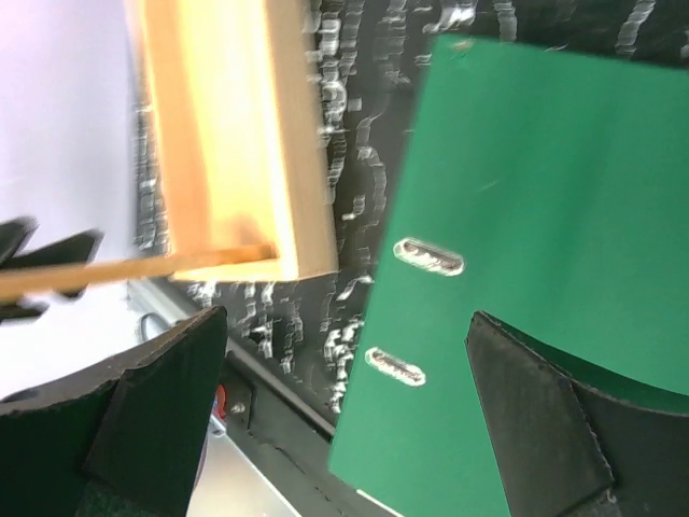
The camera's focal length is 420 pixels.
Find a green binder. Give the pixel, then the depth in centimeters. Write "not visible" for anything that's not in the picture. (560, 183), 20.6 centimeters
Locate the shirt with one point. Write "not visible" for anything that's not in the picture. not visible
